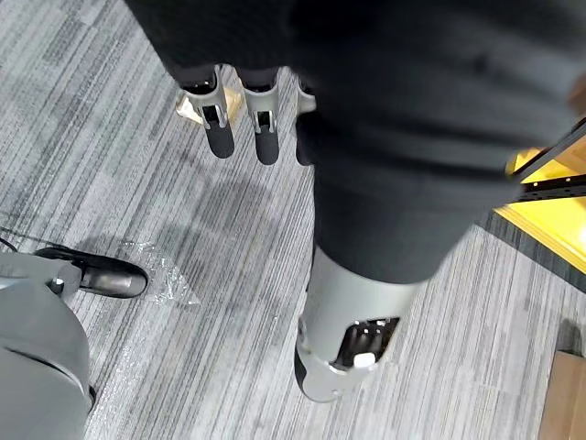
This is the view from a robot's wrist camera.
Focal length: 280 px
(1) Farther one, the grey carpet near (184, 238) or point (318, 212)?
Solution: the grey carpet near (184, 238)
